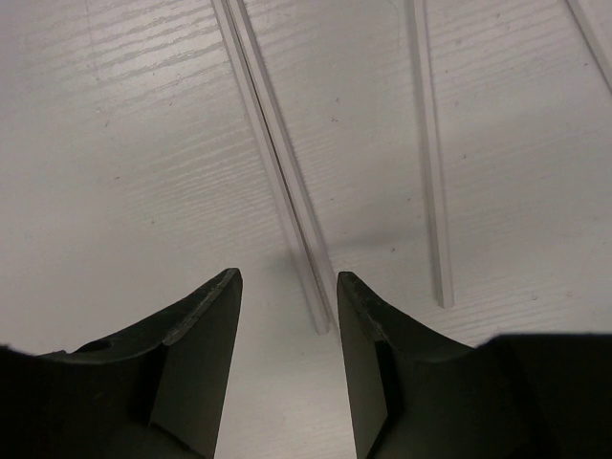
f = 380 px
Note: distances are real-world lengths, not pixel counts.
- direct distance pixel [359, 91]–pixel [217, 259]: 0.104 m
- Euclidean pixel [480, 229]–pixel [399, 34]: 0.095 m
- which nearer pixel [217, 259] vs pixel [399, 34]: pixel [399, 34]
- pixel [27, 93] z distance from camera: 0.166 m
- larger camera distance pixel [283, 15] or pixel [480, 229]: pixel [480, 229]
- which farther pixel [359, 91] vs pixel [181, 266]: pixel [181, 266]
